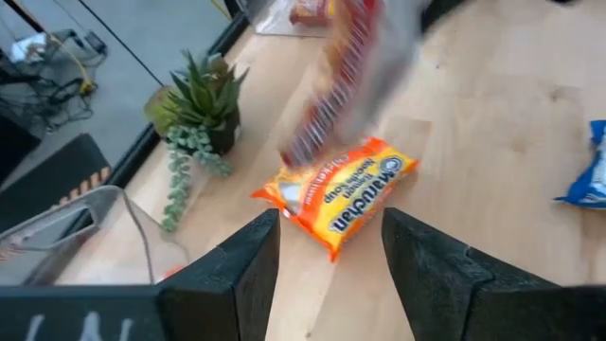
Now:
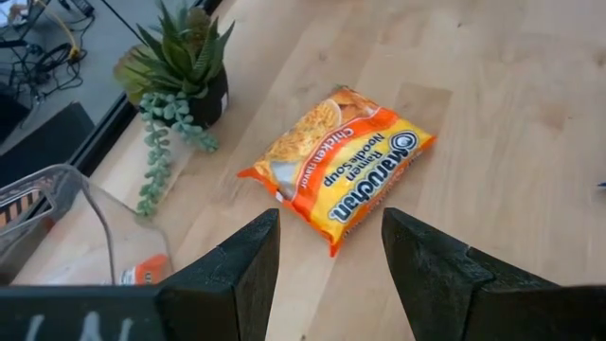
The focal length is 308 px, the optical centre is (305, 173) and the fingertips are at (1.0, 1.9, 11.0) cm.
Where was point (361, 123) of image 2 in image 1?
[355, 150]
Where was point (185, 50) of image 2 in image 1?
[207, 91]
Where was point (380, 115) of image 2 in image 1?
[371, 143]
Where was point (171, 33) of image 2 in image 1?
[196, 77]
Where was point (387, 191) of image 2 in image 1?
[378, 207]
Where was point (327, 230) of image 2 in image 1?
[327, 240]
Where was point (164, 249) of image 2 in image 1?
[185, 261]
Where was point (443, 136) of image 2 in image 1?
[425, 160]
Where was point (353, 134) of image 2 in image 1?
[349, 159]
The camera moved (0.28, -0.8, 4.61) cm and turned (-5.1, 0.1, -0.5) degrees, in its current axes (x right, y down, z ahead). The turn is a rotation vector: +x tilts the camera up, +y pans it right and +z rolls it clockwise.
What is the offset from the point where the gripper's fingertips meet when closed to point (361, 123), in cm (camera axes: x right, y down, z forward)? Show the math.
Match in image 1: (355, 150)
Lens distortion: small
Without the rotation = (355, 150) rotated by (5.1, -0.1, 0.5) degrees = (355, 123)
Disparity in x = 355 - 361 = -6 px, too small to triangulate
Depth: about 27.1 cm
Right of the camera = (x - centre x) * depth / focal length = (361 - 305) * 27.1 / 308 = 4.9 cm
Down from the camera = (y - centre y) * depth / focal length = (123 - 173) * 27.1 / 308 = -4.4 cm
From the fingertips = (right, down, depth) - fingertips = (4.9, -4.4, 27.1) - (1.0, 1.9, 11.0) = (3.9, -6.3, 16.1) cm
Would the fingertips close on that exact spot? no
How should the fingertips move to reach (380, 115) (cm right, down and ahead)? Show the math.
Match in image 1: (371, 143)
Lens distortion: small
Without the rotation = (371, 143) rotated by (5.1, -0.1, 0.5) degrees = (372, 116)
Disparity in x = 372 - 380 = -8 px, too small to triangulate
Depth: about 27.4 cm
Right of the camera = (x - centre x) * depth / focal length = (380 - 305) * 27.4 / 308 = 6.7 cm
Down from the camera = (y - centre y) * depth / focal length = (115 - 173) * 27.4 / 308 = -5.2 cm
From the fingertips = (right, down, depth) - fingertips = (6.7, -5.2, 27.4) - (1.0, 1.9, 11.0) = (5.7, -7.1, 16.4) cm
Would the fingertips close on that exact spot? no
